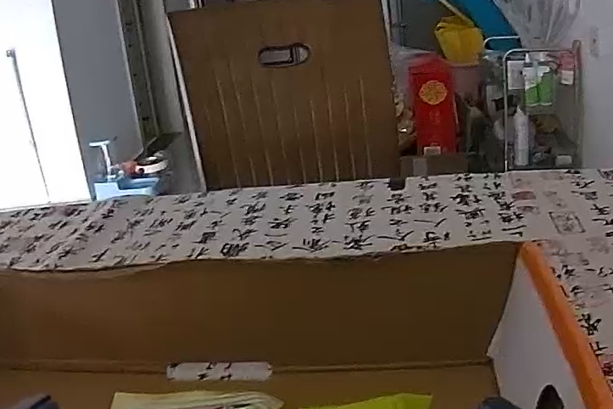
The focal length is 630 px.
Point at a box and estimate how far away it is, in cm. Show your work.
Pixel: (289, 90)
Edges: (186, 104), (392, 81)
Span in the image = √((392 − 186)² + (104 − 81)²) = 207 px
True span ≈ 37.6 cm
Depth = focal length × true span / span in the image = 630 × 37.6 / 207 = 114.4 cm
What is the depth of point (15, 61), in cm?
259.2
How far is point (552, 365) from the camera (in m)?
0.224
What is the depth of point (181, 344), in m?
0.339
